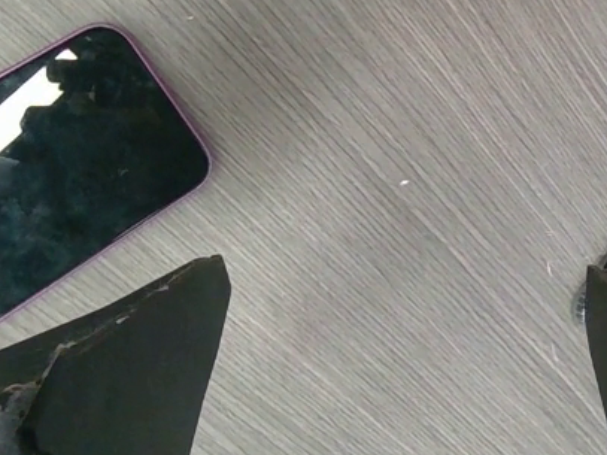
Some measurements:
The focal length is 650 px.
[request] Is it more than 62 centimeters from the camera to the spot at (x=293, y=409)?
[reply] no
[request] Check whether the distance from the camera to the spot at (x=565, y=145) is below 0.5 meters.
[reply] yes
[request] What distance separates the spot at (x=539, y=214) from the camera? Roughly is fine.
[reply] approximately 31 centimeters
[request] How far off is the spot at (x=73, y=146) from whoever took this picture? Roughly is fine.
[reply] approximately 25 centimeters
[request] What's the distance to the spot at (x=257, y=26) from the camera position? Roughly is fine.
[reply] approximately 26 centimeters
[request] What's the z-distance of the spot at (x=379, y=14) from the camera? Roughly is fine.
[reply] approximately 27 centimeters
